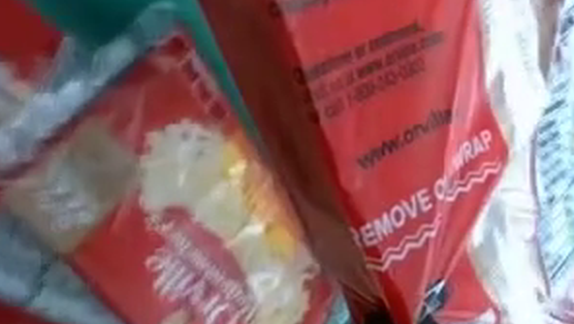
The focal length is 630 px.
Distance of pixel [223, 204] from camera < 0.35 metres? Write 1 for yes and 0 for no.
1
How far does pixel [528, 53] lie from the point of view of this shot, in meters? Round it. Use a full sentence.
The camera sees pixel [528, 53] at a depth of 0.11 metres.
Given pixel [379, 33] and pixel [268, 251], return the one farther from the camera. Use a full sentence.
Of pixel [379, 33] and pixel [268, 251], the one sitting further away is pixel [268, 251].
